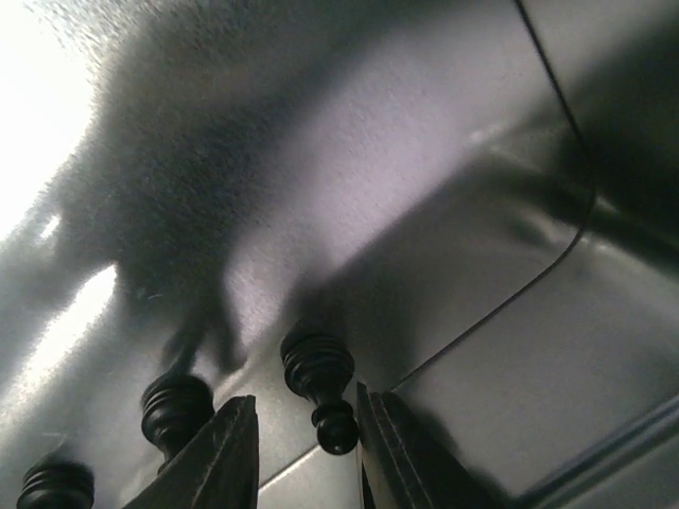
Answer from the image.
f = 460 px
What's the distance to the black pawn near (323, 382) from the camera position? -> 9.6 cm.
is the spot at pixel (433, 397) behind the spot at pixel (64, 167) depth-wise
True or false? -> True.
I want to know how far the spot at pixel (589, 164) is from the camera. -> 9.9 cm.
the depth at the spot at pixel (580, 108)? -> 9.1 cm.
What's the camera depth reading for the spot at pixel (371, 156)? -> 8.8 cm.
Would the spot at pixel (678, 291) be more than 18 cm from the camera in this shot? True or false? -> False.
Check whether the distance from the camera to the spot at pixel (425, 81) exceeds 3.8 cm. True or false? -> True.
